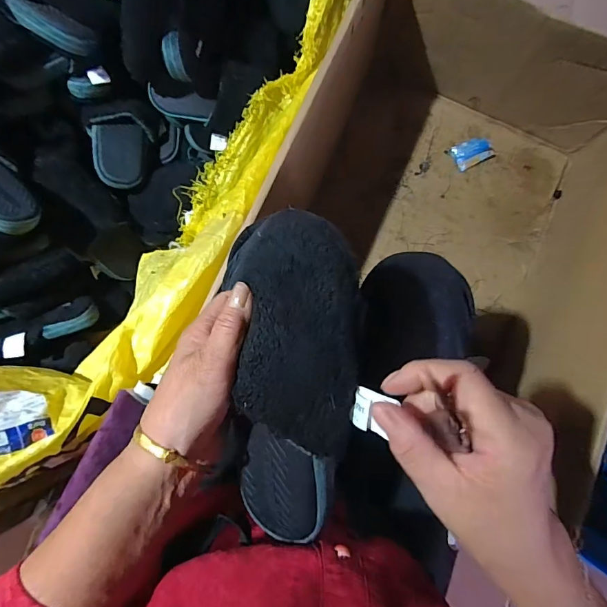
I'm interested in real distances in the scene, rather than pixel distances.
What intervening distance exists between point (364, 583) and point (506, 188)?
79.9 cm

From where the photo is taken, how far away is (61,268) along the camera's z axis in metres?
0.649

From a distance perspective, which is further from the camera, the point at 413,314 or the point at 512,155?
the point at 512,155

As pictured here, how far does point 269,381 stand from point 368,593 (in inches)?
5.28

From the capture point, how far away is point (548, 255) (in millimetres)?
768

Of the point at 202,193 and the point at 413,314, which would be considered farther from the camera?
the point at 202,193

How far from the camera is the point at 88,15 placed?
492mm

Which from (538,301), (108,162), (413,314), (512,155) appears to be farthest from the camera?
(512,155)

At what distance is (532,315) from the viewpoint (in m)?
0.696

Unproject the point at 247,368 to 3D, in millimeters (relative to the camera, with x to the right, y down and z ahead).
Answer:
(-35, 40, 244)

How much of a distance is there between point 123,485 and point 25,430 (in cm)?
33.4

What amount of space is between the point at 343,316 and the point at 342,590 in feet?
0.509

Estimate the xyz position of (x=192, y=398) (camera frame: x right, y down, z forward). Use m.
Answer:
(-0.065, 0.056, 0.233)

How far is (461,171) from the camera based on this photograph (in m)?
0.805

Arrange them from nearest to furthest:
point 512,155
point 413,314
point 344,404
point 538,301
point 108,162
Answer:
point 344,404
point 413,314
point 108,162
point 538,301
point 512,155

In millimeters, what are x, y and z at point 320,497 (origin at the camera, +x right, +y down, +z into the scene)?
(11, 123, 252)

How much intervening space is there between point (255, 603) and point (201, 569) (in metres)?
0.062

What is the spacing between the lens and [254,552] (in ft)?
0.854

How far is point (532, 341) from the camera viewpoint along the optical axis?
2.163 ft

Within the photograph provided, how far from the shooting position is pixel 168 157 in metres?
0.688

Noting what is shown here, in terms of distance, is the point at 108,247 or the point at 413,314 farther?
the point at 108,247

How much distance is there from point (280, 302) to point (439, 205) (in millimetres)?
666

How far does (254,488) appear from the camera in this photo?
276mm
